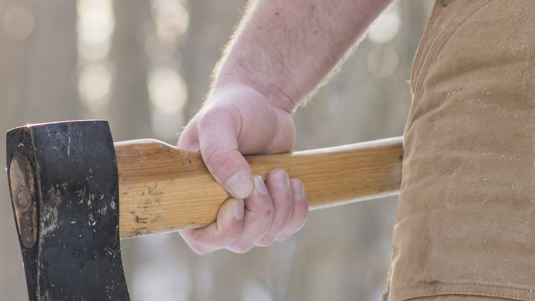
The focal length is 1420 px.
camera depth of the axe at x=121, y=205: 97.4 centimeters.
